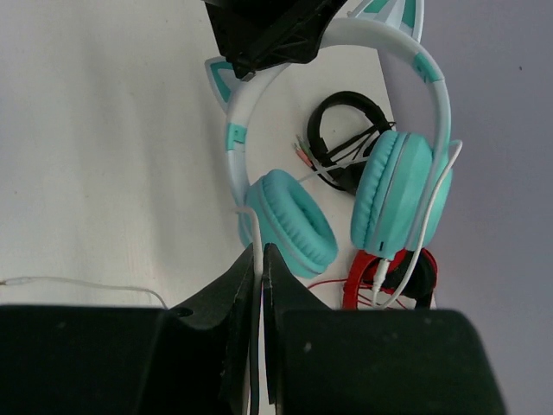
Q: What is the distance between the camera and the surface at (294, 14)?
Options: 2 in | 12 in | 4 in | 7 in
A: 7 in
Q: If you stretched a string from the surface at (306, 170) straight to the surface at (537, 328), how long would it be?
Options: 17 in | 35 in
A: 17 in
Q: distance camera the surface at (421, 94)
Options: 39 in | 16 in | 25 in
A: 25 in
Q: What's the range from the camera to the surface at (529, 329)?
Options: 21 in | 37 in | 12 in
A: 21 in
